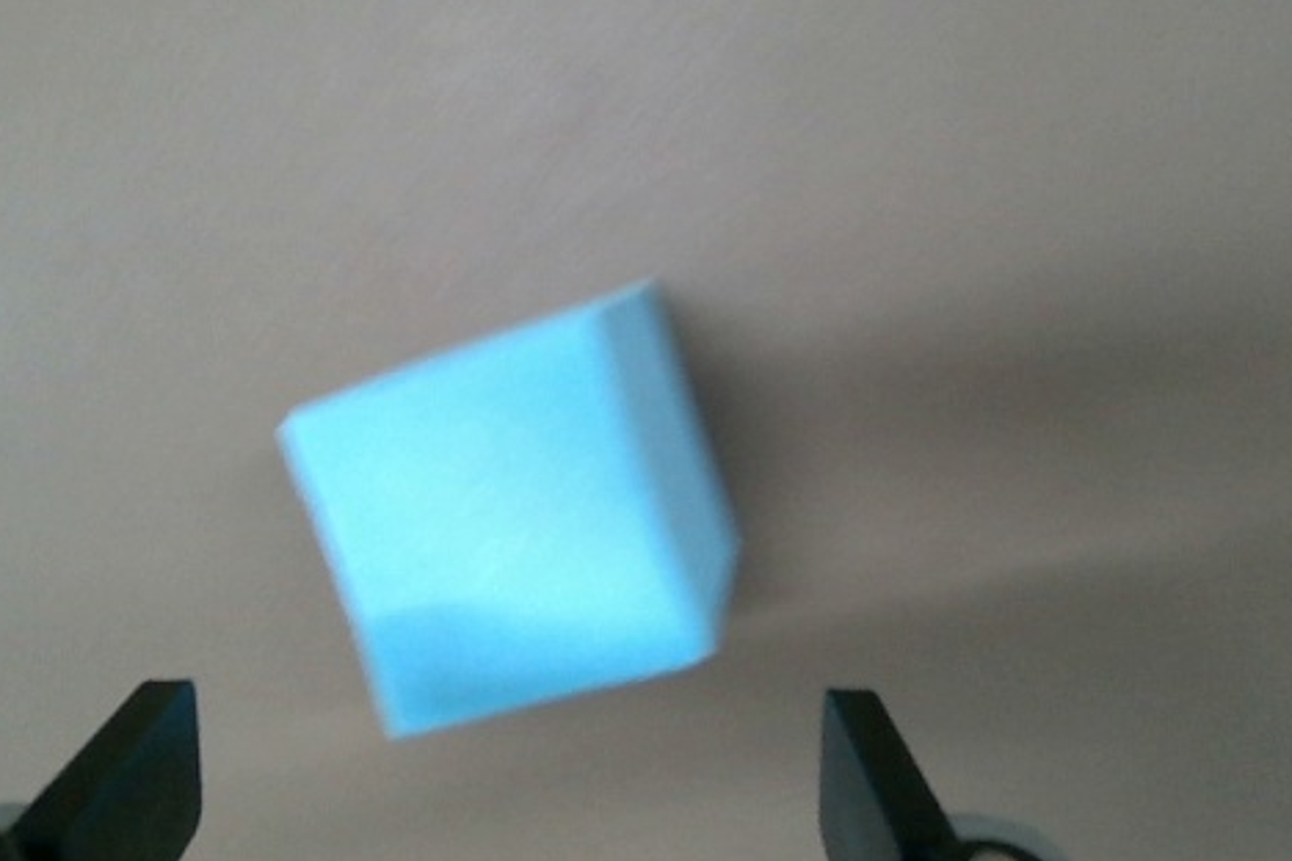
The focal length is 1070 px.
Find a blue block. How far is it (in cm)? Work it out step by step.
Location: (512, 495)
Edges: (462, 348), (576, 691)
Span in the image = sqrt((576 - 462)**2 + (691 - 348)**2) = 361 px
Actual span ~ 5.8 cm
Distance = focal length * actual span / span in the image = 1070 * 5.8 / 361 = 17.2 cm
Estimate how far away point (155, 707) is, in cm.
13.8
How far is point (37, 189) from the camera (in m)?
0.257
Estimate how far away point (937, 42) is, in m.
0.213
